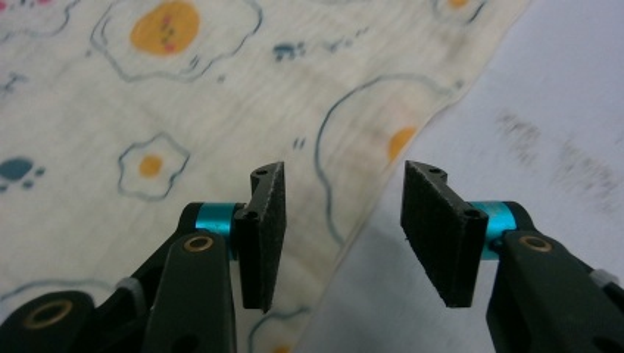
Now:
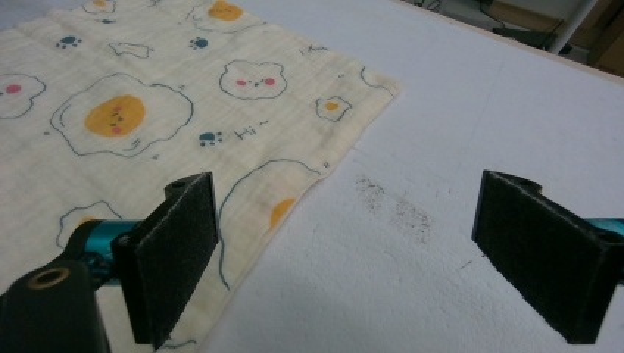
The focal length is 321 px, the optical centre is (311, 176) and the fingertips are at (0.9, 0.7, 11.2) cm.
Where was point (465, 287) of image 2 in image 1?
out of view
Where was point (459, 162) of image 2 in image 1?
out of view
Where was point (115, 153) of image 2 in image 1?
[171, 76]
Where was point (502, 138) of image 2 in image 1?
out of view
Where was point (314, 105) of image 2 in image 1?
[430, 4]
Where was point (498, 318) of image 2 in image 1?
out of view
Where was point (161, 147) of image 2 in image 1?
[226, 65]
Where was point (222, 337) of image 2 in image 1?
[334, 304]
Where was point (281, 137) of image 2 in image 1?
[391, 48]
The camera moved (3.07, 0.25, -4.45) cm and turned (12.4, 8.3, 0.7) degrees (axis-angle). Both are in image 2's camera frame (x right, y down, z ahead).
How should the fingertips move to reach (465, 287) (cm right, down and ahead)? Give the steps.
Same point in image 1: out of view, so can't triangulate
Depth ≈ 15.6 cm
Right of the camera ≈ 7.6 cm
Down from the camera ≈ 5.5 cm
Offset = (right, down, depth) - fingertips = (7.6, 5.5, 15.6) - (0.9, 0.7, 11.2) = (6.7, 4.8, 4.4) cm
Between the fingers? no
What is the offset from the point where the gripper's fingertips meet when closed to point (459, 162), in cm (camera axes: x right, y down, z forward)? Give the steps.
Same point in image 1: out of view, so can't triangulate
Depth ≈ 21.5 cm
Right of the camera = (x - centre x) * depth / focal length = (459 - 311) * 21.5 / 321 = 9.9 cm
Down from the camera = (y - centre y) * depth / focal length = (162 - 176) * 21.5 / 321 = -0.9 cm
Offset = (right, down, depth) - fingertips = (9.9, -0.9, 21.5) - (0.9, 0.7, 11.2) = (9.0, -1.6, 10.3) cm
Between the fingers? no
